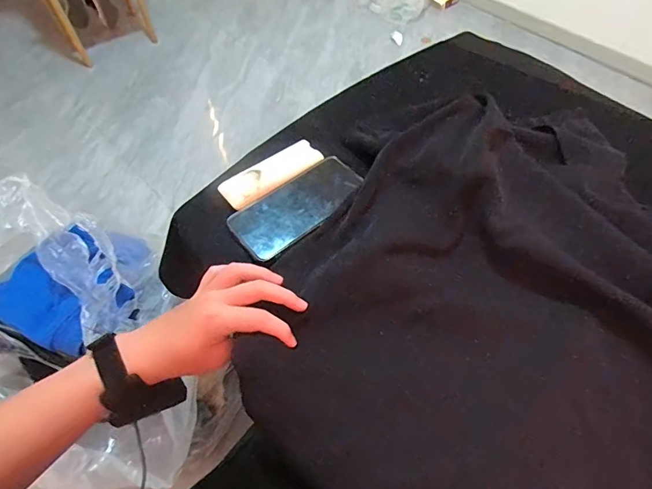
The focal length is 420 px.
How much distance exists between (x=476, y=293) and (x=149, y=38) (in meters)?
2.20

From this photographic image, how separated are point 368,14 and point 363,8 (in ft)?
0.36

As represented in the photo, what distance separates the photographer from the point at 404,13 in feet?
6.95

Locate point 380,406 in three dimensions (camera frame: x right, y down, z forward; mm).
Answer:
(55, 163, 421)

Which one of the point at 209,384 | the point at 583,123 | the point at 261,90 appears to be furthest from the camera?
the point at 261,90

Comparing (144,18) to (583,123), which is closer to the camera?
(583,123)

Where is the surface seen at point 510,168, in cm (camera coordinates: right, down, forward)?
(19.4, -8.0, 43.9)

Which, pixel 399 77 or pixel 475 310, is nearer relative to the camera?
pixel 475 310

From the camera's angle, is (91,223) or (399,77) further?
(91,223)

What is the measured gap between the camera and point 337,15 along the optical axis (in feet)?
6.89

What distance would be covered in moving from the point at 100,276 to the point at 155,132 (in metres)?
1.16

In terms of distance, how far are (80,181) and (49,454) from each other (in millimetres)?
1363

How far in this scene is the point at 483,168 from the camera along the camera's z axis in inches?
17.42

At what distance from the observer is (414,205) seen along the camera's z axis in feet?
1.45

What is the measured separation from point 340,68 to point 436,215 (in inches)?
69.91

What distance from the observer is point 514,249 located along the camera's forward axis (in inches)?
16.27

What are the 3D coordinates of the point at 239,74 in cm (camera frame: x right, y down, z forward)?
(-38.7, -75.7, 185.8)

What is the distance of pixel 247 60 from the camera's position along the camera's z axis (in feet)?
6.37

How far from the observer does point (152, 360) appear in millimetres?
369

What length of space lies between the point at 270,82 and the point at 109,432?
1.57m

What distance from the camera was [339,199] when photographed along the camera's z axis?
0.49 metres

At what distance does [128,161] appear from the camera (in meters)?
1.55

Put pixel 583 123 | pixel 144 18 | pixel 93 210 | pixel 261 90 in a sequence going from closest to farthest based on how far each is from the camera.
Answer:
pixel 583 123
pixel 93 210
pixel 261 90
pixel 144 18
